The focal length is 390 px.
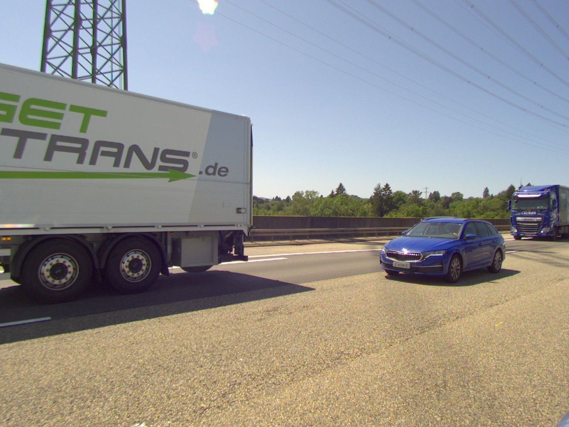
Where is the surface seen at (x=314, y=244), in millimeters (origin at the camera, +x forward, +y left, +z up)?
(20333, -1576, -1560)

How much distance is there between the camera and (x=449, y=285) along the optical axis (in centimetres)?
859

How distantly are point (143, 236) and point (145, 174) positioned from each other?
1327 millimetres

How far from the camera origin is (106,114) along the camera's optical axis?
6.78m

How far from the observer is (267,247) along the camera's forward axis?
1782cm

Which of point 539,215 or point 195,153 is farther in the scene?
point 539,215

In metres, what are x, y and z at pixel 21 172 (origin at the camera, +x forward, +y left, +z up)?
(5.88, 4.07, 0.61)

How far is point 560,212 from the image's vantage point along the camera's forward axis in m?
28.4

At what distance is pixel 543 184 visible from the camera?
95.1ft

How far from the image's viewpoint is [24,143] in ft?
19.4

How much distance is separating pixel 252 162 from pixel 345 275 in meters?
3.60

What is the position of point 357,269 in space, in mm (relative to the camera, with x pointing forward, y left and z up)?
(10818, -2004, -1501)

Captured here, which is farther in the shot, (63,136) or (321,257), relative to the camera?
(321,257)

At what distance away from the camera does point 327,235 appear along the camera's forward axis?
2423 centimetres

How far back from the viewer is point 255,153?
8.98 m

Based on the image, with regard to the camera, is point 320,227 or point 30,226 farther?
point 320,227

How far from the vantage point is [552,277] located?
32.6ft

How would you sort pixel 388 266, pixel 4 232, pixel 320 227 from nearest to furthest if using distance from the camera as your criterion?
pixel 4 232 < pixel 388 266 < pixel 320 227

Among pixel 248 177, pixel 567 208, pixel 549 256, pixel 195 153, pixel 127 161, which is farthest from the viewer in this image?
pixel 567 208

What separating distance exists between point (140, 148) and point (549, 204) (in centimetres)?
2942

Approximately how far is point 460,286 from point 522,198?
1003 inches

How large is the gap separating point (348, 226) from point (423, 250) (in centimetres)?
1662

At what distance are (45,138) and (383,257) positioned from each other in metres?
7.59
